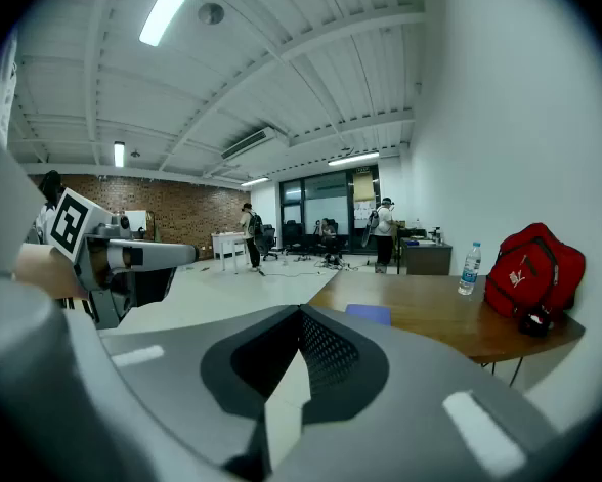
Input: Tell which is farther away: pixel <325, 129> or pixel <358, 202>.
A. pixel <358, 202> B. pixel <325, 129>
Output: A.
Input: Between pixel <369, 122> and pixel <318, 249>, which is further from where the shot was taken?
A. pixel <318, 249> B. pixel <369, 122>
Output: A.
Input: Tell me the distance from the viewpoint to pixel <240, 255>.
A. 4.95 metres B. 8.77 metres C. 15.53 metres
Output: A.
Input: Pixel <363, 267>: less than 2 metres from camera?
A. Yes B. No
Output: B.
